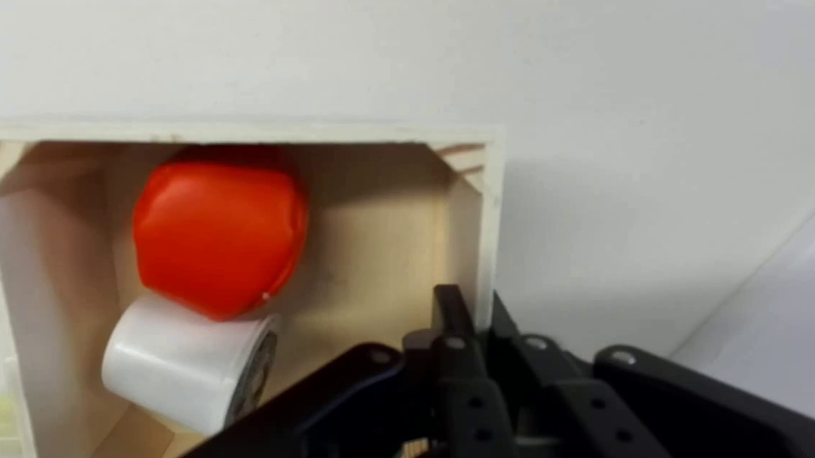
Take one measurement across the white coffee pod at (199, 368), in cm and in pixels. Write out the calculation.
True size: about 4.8 cm
Edges: (105, 352), (264, 380)
Apparent size = sqrt((264 - 105)^2 + (380 - 352)^2) = 161 px
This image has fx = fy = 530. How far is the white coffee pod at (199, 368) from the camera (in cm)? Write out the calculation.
Distance from the camera = focal length * true size / apparent size = 530 * 4.8 / 161 = 15.8 cm
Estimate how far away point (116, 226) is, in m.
0.18
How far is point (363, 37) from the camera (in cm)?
22.7
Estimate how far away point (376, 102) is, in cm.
23.8
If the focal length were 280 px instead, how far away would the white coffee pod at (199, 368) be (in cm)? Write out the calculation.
Distance from the camera = focal length * true size / apparent size = 280 * 4.8 / 161 = 8.3 cm
